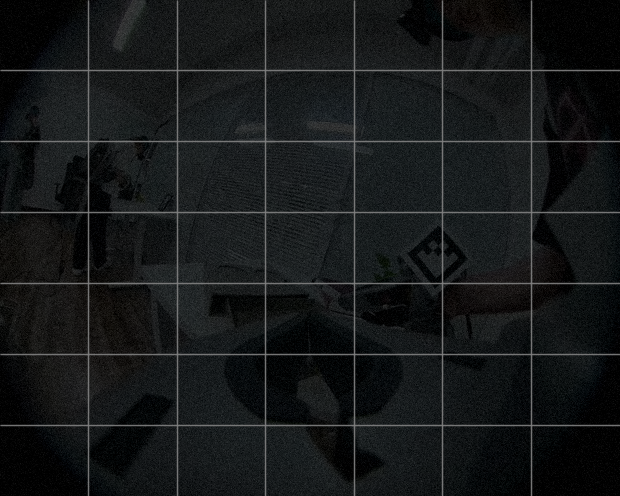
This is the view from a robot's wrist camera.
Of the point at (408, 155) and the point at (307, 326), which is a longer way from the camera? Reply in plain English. the point at (408, 155)
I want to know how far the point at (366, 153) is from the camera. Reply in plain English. I'd say 27.7 inches.
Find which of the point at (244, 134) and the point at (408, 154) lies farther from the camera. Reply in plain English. The point at (244, 134), it's more distant.
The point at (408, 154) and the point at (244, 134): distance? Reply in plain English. 45.9 inches
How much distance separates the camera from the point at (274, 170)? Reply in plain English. Roughly 33.1 inches.
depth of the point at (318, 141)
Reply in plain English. I'd say 30.5 inches.
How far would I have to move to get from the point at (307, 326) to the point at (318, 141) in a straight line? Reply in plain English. About 38.2 inches, straight-line.
